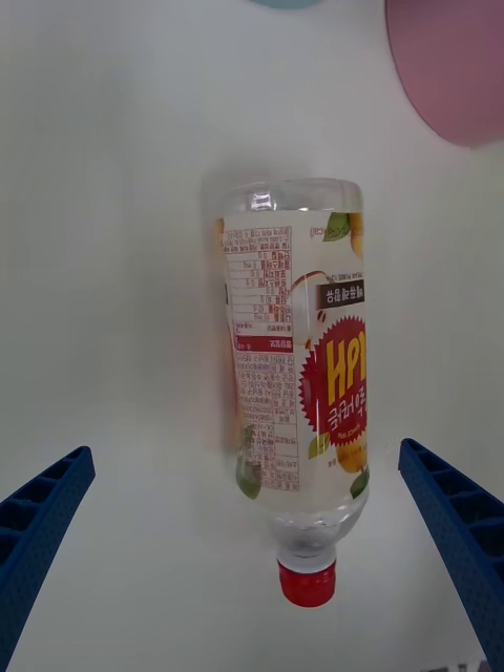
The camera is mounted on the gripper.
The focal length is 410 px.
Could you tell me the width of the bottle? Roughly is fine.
Roughly 78 millimetres.

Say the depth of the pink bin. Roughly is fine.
Roughly 224 millimetres.

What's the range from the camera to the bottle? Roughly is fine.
Roughly 174 millimetres.

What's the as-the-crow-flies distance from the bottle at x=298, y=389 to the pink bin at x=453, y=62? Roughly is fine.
Roughly 201 millimetres.

